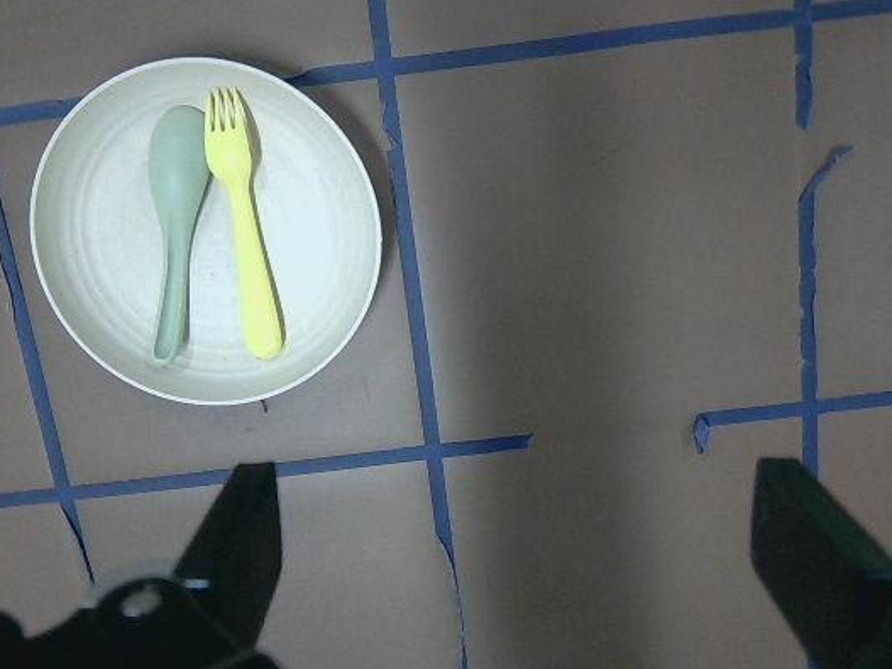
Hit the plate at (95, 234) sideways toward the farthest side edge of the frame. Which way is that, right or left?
Right

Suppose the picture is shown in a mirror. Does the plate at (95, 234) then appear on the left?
No

